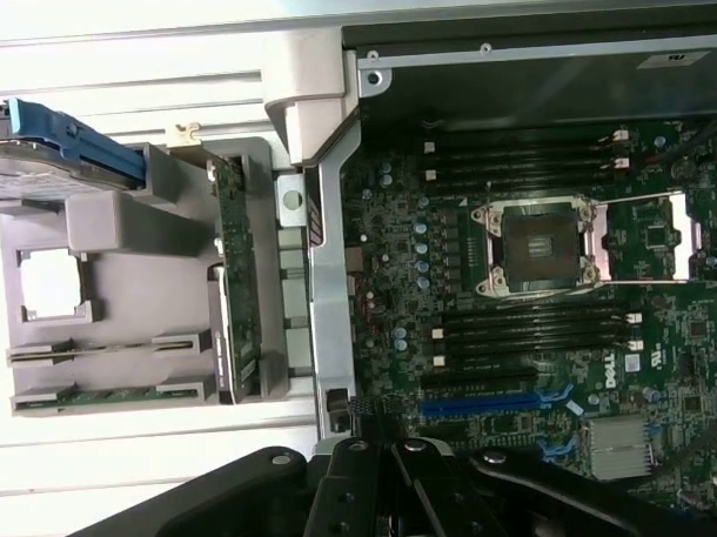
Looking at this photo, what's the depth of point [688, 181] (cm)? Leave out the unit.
35.4
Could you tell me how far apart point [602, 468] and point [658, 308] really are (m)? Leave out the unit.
0.131
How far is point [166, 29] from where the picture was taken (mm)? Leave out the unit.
369
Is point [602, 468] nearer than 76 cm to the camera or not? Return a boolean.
true
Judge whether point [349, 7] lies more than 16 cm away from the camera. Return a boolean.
true
